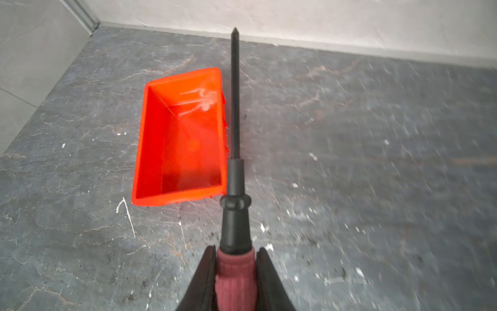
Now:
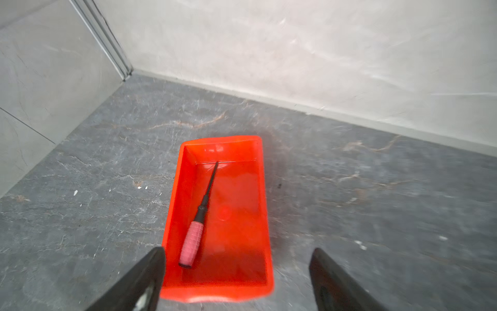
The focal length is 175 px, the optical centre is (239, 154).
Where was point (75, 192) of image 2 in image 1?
[63, 145]
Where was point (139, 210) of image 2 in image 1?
[121, 152]
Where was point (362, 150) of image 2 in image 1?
[325, 74]
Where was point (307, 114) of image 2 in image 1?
[275, 45]
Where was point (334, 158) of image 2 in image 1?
[297, 85]
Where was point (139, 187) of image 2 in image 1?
[119, 134]
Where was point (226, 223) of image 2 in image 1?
[196, 152]
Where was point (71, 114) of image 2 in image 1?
[46, 77]
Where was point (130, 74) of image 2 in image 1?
[97, 28]
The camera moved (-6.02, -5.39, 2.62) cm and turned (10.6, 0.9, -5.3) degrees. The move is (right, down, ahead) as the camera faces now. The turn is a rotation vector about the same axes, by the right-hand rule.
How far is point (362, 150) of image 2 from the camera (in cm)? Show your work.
Match in image 1: (325, 74)
Lens distortion: small
Corrected for the turn = (325, 74) rotated by (-10.6, -0.9, 5.3) degrees = (322, 118)
Disparity in x = 322 − 362 = -40 px
Pixels from centre = 322 − 239 = 83 px
Depth = (focal length × move right − pixels from centre × move ahead) / disparity = (175 × (-6.02) − 83 × 2.62) / (-40) = (-1053.5 − 217.46) / (-40) = -1270.96 / (-40) = 31.8 cm
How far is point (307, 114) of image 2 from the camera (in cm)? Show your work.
Match in image 1: (275, 45)
Lens distortion: small, but non-square pixels can throw off triangulation
Depth by eye ≈ 37.0 cm
